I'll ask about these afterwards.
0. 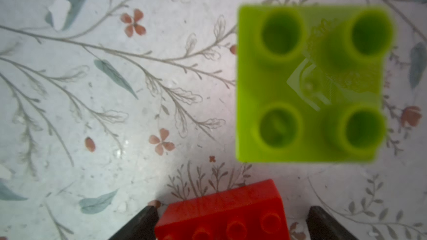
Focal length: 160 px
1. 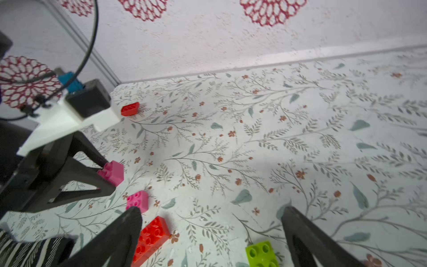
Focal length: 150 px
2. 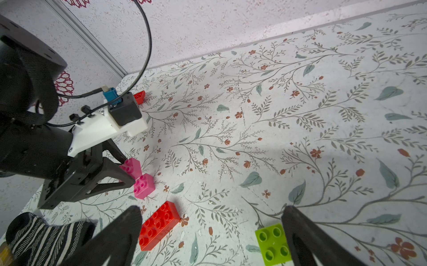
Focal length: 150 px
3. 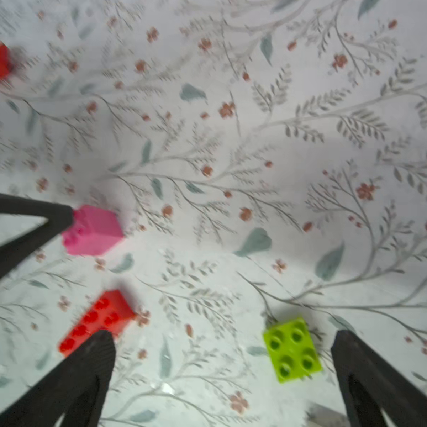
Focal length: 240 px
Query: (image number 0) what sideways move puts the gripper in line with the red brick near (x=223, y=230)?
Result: Left by 0.5 cm.
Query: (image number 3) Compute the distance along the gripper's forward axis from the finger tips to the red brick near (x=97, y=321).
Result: 8.6 cm.
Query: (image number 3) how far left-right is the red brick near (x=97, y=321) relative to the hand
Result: Left by 11.4 cm.
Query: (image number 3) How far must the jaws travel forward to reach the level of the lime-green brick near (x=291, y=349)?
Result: 4.5 cm.
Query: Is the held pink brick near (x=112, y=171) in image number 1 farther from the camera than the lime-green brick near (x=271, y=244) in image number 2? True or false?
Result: True.
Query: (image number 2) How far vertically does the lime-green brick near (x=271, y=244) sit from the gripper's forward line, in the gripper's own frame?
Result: Down by 9.0 cm.
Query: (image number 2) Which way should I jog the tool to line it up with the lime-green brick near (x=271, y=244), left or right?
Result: Right.
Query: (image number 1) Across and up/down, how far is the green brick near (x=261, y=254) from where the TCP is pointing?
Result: Right by 5.9 cm, then down by 11.4 cm.
